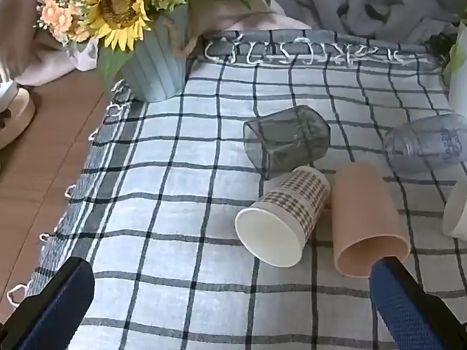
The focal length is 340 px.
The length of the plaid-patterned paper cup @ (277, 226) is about 4 inches.
